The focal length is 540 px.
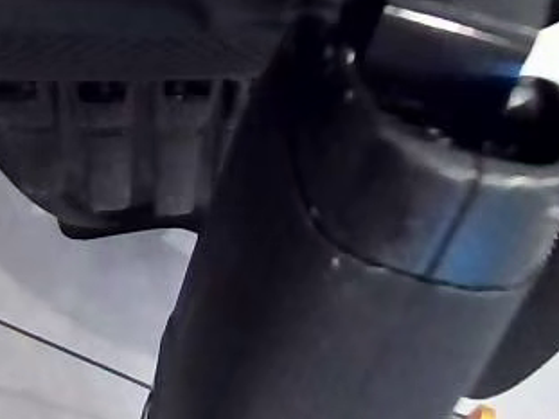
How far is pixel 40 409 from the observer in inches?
29.39

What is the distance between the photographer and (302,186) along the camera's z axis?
5.1 cm

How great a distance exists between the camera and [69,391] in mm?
765

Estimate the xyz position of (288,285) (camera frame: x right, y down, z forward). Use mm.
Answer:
(1, 7, 53)

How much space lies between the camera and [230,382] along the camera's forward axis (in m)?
0.06

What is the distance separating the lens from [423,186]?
1.81 inches

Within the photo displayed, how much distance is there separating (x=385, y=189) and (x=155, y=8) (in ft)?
0.09

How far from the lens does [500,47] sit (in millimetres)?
52

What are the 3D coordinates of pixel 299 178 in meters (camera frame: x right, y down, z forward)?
(0.002, -0.003, 0.051)

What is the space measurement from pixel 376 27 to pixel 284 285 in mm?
24

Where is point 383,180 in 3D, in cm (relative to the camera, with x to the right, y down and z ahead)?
(0.8, -0.2, 4.7)

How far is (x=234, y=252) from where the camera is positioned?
58 millimetres

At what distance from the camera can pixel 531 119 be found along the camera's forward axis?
0.06 meters

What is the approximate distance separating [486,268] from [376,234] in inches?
0.40

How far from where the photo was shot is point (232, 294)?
58 mm

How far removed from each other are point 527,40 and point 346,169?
20 mm
